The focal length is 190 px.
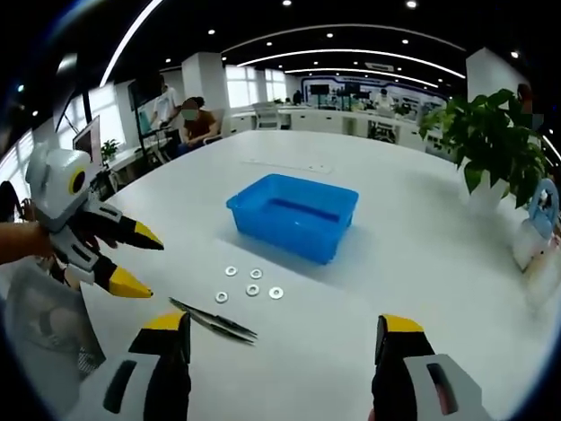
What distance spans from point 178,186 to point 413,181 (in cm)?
66.6

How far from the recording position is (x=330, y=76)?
15.003 feet

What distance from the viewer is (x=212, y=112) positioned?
6.375ft

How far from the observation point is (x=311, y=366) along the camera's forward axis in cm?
12.7

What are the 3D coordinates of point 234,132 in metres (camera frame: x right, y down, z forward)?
(-0.842, -1.452, 3.235)

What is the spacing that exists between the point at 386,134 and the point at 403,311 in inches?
181.35

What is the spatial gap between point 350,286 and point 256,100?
19.014 ft

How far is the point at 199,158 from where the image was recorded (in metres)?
0.713

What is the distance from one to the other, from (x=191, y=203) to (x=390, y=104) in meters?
4.723

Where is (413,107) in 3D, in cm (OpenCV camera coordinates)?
(338.1, -274.9, 346.2)

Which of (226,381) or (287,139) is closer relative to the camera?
(226,381)

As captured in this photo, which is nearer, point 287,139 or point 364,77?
point 287,139

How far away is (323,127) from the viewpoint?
236.2cm

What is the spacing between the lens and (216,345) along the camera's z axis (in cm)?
14.8

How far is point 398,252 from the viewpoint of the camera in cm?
23.4

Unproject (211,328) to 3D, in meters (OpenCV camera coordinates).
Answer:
(-0.075, 0.124, 0.164)

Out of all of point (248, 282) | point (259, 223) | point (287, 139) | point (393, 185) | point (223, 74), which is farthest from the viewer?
point (223, 74)

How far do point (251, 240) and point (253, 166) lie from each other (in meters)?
0.322

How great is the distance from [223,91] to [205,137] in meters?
2.553

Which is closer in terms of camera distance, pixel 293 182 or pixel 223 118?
pixel 293 182

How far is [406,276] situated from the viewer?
7.75 inches

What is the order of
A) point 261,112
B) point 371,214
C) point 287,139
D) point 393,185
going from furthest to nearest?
point 261,112, point 287,139, point 393,185, point 371,214

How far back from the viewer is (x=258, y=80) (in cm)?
467.0
